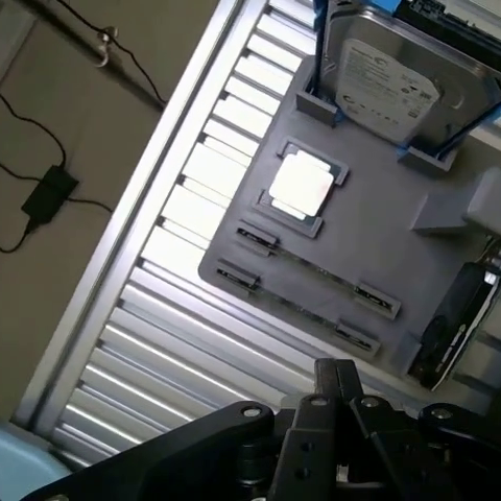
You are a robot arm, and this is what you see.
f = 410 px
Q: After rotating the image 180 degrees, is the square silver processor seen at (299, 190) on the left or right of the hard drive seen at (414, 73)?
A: right
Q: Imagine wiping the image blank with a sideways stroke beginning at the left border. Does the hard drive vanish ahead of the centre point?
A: no
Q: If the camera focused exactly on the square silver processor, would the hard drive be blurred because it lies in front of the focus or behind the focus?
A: in front of the focus
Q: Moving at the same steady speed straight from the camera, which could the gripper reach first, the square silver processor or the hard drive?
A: the hard drive
